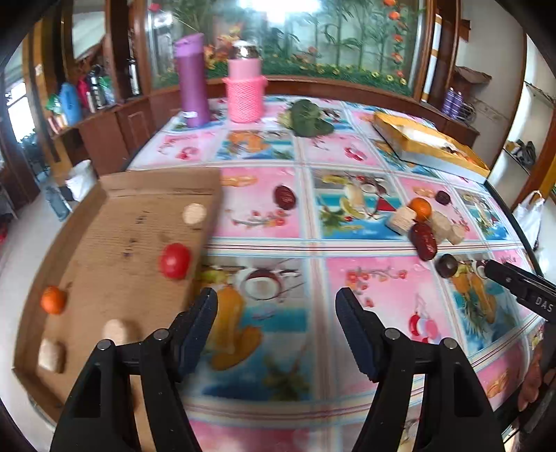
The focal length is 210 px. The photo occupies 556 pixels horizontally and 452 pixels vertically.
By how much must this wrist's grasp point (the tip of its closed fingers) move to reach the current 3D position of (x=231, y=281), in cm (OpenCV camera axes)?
(-4.0, 0.7, 5.0)

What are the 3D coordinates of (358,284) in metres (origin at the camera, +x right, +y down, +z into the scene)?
(0.074, 0.045, 0.180)

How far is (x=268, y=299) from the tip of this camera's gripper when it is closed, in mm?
45

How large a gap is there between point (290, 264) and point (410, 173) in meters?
0.284

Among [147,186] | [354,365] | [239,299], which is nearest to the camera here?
[354,365]

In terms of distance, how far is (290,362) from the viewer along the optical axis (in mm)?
137

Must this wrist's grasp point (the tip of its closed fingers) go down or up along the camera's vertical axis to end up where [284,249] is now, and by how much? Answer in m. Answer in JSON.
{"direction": "up", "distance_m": 0.020}

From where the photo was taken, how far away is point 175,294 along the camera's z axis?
0.540 feet

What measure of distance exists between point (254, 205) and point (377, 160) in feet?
0.771

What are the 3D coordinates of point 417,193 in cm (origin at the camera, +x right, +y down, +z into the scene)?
(21.7, -6.3, 27.4)

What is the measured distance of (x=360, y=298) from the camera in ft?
0.561

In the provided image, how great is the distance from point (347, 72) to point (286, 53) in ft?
1.283

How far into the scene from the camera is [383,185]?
0.278 metres

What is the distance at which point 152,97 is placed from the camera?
99.2cm

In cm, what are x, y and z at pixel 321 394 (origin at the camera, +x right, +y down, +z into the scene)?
(3.2, 11.5, 11.9)

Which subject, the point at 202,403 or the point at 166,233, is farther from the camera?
the point at 166,233

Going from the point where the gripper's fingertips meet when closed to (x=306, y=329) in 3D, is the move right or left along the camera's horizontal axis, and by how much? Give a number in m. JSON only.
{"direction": "right", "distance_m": 0.023}

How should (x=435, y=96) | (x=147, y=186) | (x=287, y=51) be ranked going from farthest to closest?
1. (x=435, y=96)
2. (x=287, y=51)
3. (x=147, y=186)

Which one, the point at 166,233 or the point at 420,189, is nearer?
the point at 166,233

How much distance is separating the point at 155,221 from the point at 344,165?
27.4cm

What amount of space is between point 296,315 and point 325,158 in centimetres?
24.9

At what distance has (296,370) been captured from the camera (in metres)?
0.132

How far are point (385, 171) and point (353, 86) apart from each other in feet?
3.590

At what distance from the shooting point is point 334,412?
0.356 feet

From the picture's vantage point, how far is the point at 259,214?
236mm

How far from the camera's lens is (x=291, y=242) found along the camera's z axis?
0.689 ft

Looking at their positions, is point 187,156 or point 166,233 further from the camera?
point 187,156
